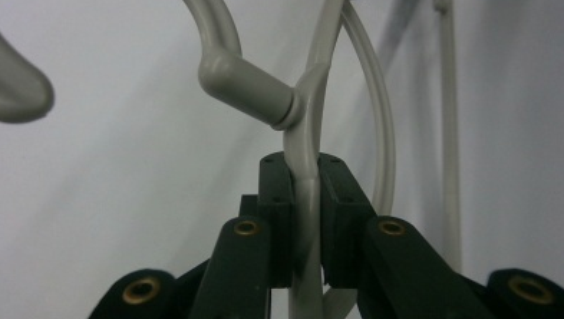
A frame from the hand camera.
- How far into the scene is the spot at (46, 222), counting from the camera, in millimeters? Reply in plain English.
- The spot at (46, 222) is at a depth of 188mm.
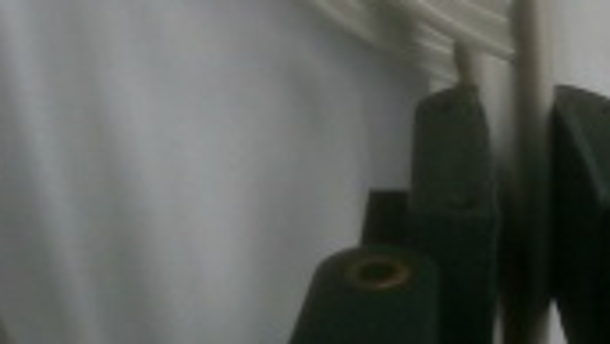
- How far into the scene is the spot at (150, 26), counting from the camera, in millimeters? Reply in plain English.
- The spot at (150, 26) is at a depth of 140mm.
